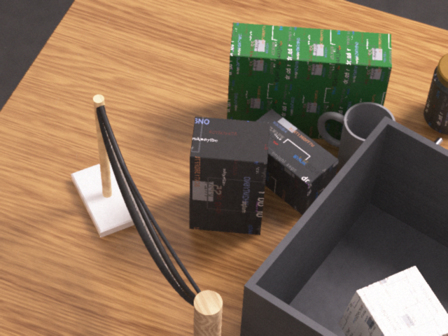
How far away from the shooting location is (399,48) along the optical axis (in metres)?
1.70

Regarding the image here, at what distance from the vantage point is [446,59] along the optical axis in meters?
1.54

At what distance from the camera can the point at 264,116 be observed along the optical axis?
1516 mm

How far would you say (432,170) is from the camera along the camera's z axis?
1395mm

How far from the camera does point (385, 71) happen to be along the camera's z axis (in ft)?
4.81

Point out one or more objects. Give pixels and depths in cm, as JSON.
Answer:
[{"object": "box", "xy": [227, 175], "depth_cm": 138.9}]

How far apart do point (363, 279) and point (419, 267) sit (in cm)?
7.6

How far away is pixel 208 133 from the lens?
1.39 metres

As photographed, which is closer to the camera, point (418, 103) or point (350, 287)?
point (350, 287)

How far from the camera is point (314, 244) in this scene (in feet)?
4.53

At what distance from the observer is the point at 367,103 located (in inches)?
59.44

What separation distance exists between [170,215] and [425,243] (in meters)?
0.34

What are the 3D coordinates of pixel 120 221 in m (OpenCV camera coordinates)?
(-0.134, 0.069, 1.477)

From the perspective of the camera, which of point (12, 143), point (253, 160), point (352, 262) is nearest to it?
point (253, 160)

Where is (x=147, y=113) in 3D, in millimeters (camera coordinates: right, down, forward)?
(-108, -76, 1606)

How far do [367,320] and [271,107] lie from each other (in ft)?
1.22

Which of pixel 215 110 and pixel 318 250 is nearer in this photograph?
pixel 318 250

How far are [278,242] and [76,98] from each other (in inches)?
14.48
